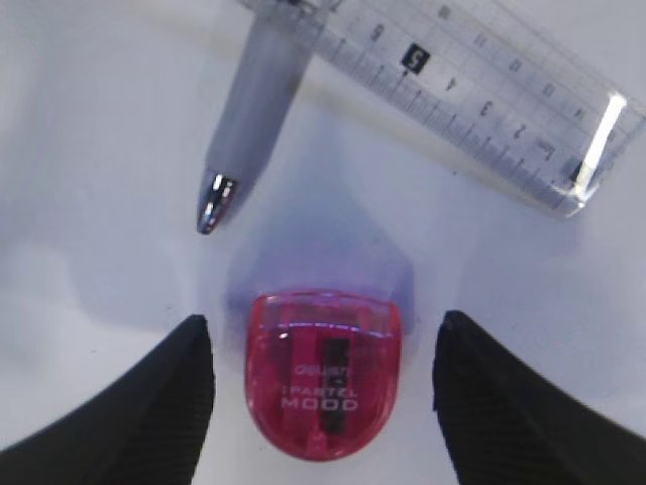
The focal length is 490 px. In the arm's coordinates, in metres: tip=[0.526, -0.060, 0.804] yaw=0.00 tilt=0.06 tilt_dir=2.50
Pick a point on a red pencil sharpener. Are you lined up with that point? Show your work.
Red pencil sharpener: pixel (323, 371)
Going straight down, the gripper lands at: (320, 327)
Gap right in the picture ~ 0.001 m
Gap up in the picture ~ -0.006 m
Picture right, in the arm's axes = (cos(yaw), sin(yaw)) = (cos(0.00), sin(0.00)) = (1.000, 0.000)
Picture up, in the arm's axes = (-sin(yaw), cos(yaw)) = (0.000, 1.000)
Move = gap right * picture right + gap up * picture up = 0.001 * (1.000, 0.000) + (-0.006) * (0.000, 1.000) = (0.001, -0.006) m
Target = tip + move = (0.526, -0.060) + (0.001, -0.006) = (0.527, -0.066) m
Length of the move = sqrt(0.001**2 + (-0.006)**2) = 0.006 m
Lined up (within 0.02 m)? 0.006 < 0.02, so yes
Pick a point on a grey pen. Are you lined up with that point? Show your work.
Grey pen: pixel (253, 111)
Going straight down, the gripper lands at: (320, 327)
Gap right in the picture ~ -0.015 m
Gap up in the picture ~ 0.051 m
Picture right, in the arm's axes = (cos(yaw), sin(yaw)) = (cos(0.00), sin(0.00)) = (1.000, 0.000)
Picture up, in the arm's axes = (-sin(yaw), cos(yaw)) = (0.000, 1.000)
Move = gap right * picture right + gap up * picture up = -0.015 * (1.000, 0.000) + 0.051 * (0.000, 1.000) = (-0.015, 0.051) m
Target = tip + move = (0.526, -0.060) + (-0.015, 0.051) = (0.511, -0.009) m
Length of the move = sqrt((-0.015)**2 + 0.051**2) = 0.053 m
Lined up (within 0.02 m)? 0.053 >= 0.02, so no
